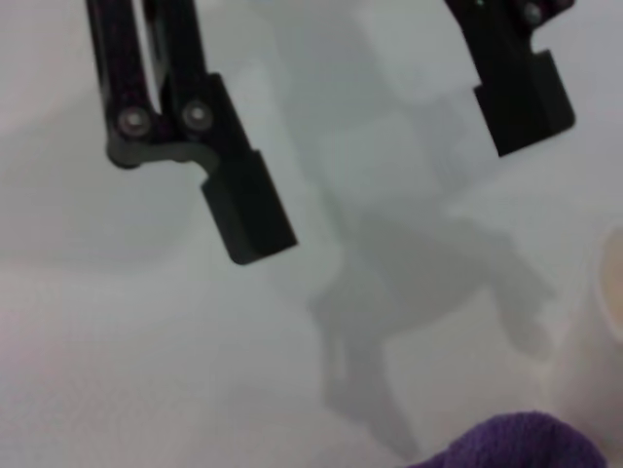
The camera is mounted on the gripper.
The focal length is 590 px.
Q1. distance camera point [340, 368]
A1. 24.2 centimeters

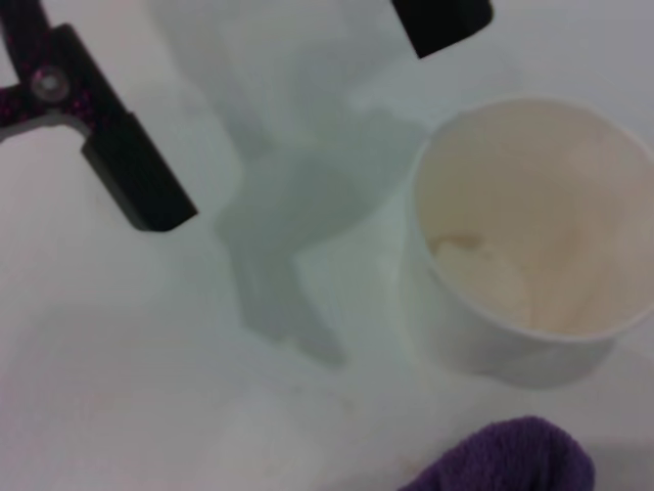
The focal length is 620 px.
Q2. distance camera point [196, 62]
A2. 27.5 centimeters

